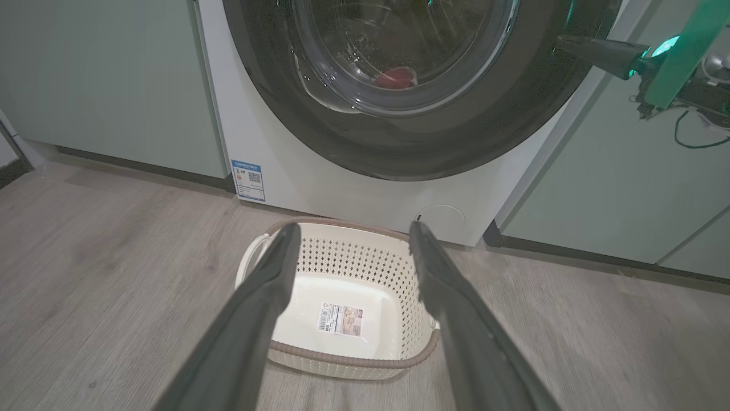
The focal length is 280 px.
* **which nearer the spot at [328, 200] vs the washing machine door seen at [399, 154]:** washing machine door seen at [399, 154]
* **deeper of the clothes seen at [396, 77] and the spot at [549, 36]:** clothes seen at [396, 77]
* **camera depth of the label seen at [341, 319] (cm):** 54.2
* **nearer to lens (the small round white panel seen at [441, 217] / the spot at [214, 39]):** spot at [214, 39]
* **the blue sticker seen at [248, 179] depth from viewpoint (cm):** 66.7
